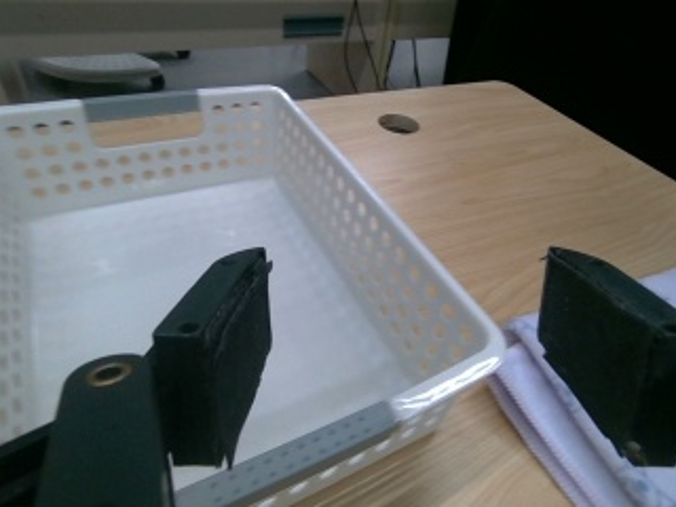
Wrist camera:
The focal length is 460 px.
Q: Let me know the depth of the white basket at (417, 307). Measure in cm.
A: The depth is 25.1 centimeters.
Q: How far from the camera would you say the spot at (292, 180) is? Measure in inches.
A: The depth is 14.9 inches.
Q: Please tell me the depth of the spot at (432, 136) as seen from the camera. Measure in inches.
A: About 20.5 inches from the camera.
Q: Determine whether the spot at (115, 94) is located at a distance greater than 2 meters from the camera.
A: Nope.
